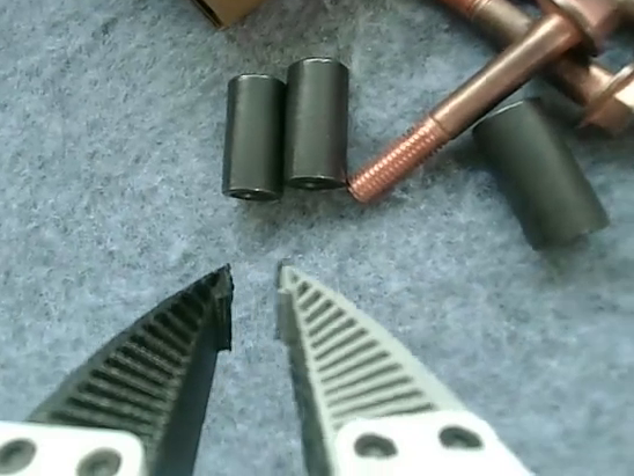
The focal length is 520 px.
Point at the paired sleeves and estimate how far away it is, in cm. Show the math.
Position in the image: (317, 136)
Edge pixels: (226, 127), (348, 130)
Span in pixels = sqrt((348 - 226)**2 + (130 - 127)**2) = 122 px
Physical span ~ 3.5 cm
Depth = focal length * physical span / span in pixels = 520 * 3.5 / 122 = 14.9 cm
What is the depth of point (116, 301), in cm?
17.0
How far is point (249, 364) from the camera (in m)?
0.15
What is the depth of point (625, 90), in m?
0.12
